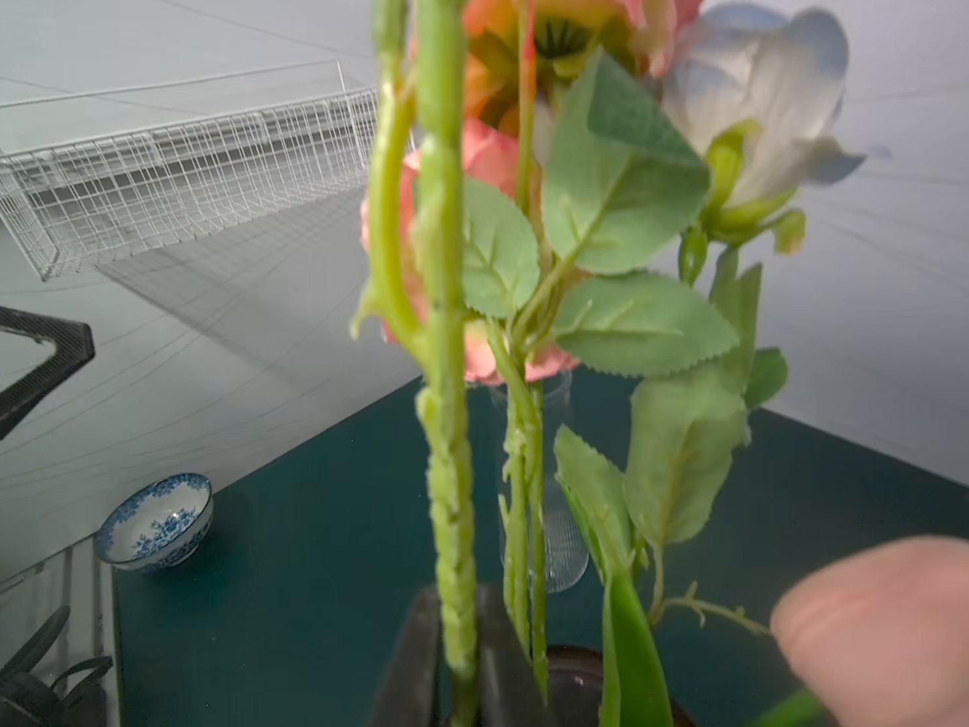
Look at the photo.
sideways offset the rose at column 922, row 632 vs gripper
(in millimeters) Number only. Use signs: + is right.
88
